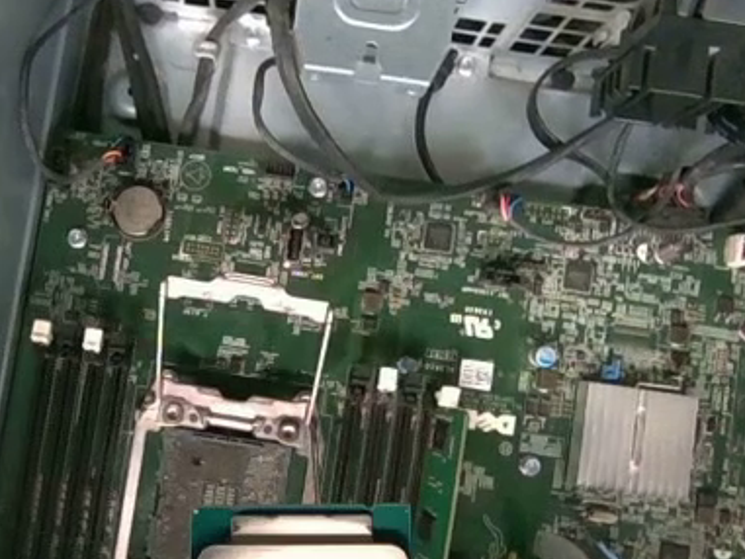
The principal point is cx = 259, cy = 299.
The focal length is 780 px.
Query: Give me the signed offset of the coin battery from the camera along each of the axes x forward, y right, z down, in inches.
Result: (12.4, -1.9, -1.5)
